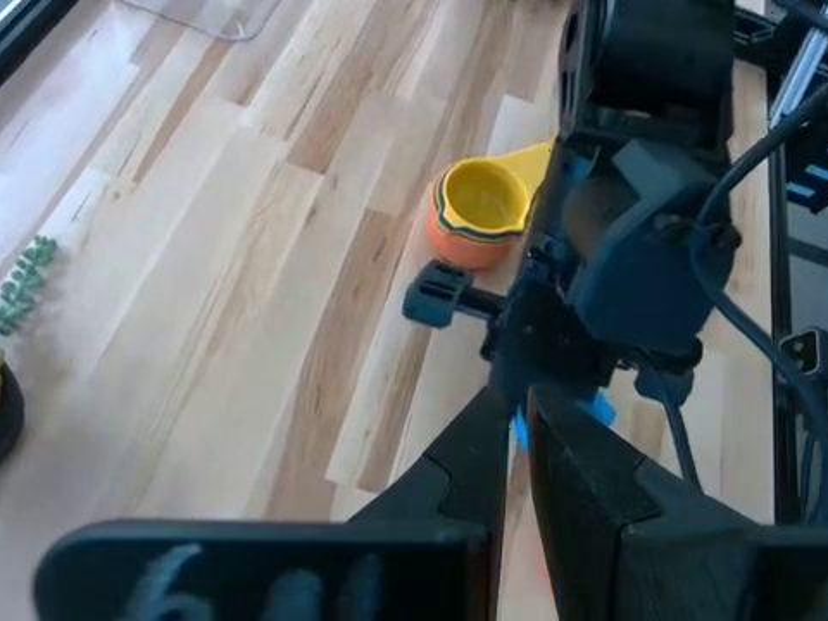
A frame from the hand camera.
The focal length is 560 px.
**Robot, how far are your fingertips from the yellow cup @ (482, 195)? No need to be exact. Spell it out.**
three hundred eighty-seven millimetres

